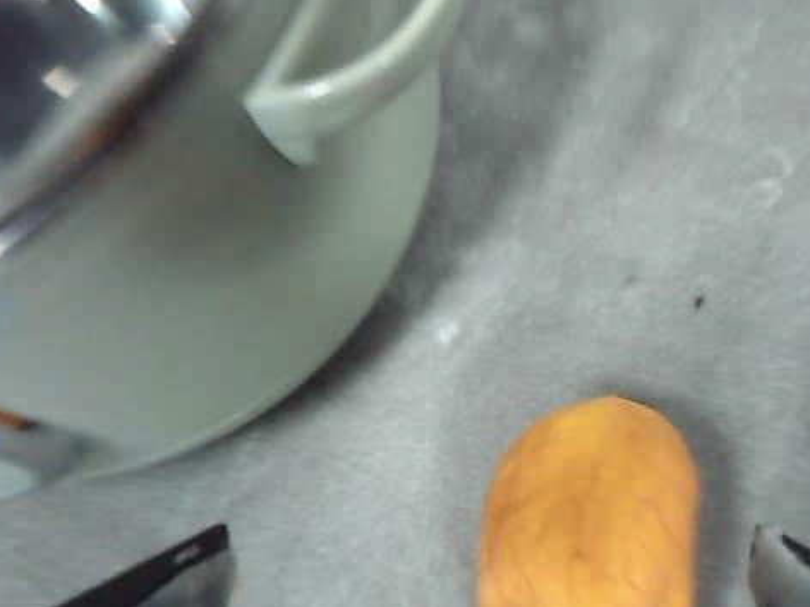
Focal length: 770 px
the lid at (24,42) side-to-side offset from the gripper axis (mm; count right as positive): -168
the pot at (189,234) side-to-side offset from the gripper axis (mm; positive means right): -67
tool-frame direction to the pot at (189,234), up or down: up
